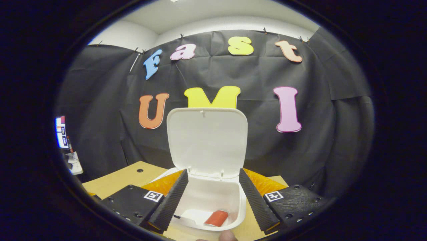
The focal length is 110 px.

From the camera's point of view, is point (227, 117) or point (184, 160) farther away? point (184, 160)
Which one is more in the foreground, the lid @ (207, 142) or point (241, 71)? the lid @ (207, 142)
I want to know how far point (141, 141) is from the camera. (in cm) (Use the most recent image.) 71.3 cm
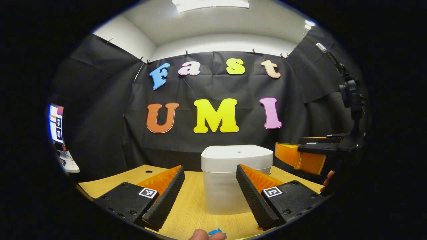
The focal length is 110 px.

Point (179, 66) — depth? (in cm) 91.4 cm
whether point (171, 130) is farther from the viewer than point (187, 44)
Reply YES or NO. NO
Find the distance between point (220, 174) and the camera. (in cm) 21.6 cm
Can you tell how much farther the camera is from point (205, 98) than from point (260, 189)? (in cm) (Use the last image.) 76.3 cm
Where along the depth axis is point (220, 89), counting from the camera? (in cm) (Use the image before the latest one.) 61.2 cm
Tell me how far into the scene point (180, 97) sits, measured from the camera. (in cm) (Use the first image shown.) 67.1 cm
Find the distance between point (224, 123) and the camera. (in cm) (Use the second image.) 79.4 cm
